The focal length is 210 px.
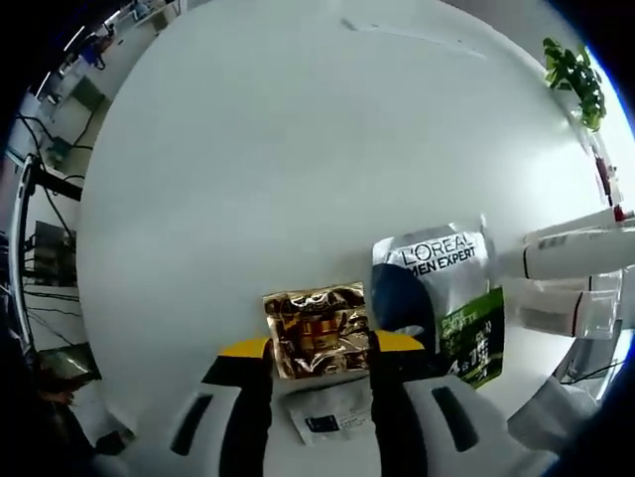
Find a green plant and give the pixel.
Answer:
[573,72]

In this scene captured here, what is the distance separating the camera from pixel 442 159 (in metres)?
0.15

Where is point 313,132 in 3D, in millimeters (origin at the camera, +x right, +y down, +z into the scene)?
(-6, -83, 149)

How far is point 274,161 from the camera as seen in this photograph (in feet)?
0.48

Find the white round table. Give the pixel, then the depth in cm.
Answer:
[248, 170], 14.4 cm

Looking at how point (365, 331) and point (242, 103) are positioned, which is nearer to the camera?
point (365, 331)

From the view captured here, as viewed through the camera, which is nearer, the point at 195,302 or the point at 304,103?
the point at 195,302

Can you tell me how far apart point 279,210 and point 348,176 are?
0.178ft

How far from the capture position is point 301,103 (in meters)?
0.15

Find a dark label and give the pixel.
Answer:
[322,424]

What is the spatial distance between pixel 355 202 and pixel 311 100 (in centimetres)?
10.2

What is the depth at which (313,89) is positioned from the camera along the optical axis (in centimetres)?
15.8

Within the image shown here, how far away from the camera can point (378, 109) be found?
6.07 inches

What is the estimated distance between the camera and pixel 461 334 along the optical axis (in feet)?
0.40

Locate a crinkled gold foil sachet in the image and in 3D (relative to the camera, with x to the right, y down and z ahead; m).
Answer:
[317,333], at (-0.002, 0.049, 0.101)

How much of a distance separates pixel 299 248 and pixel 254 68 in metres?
0.20

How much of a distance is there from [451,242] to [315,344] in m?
0.12

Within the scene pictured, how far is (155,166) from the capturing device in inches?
5.76

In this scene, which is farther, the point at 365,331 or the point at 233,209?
the point at 233,209

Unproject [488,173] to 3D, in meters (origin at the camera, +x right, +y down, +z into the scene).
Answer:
(0.162, -0.063, 0.147)

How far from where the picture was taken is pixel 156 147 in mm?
150
